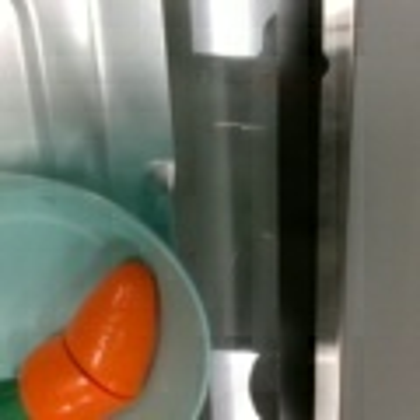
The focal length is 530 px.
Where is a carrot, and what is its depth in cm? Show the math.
Pixel: (99, 344)
Edge pixels: (69, 326), (138, 391)
Apparent span = sqrt((138 - 69)^2 + (391 - 326)^2) = 95 px
Real span ≈ 3.5 cm
Depth = focal length * real span / apparent span = 530 * 3.5 / 95 = 19.5 cm
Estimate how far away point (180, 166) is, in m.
0.217
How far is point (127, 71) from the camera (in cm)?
19.4
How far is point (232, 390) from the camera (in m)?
0.245
